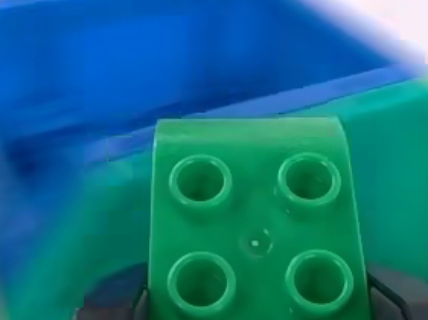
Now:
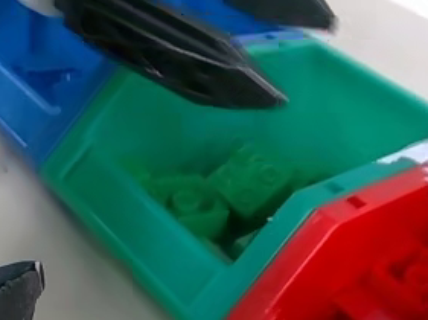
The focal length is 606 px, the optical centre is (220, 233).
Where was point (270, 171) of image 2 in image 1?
hidden
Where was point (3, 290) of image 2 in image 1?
on the gripper
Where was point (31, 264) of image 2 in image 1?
on the gripper
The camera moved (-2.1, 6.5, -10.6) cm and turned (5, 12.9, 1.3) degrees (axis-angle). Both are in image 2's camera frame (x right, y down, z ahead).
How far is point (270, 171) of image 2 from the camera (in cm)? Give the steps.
Match in image 1: hidden, so can't triangulate
Depth: about 31.9 cm
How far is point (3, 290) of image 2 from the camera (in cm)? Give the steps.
Match in image 1: it moves with the camera, so can't triangulate
Depth: about 8.5 cm
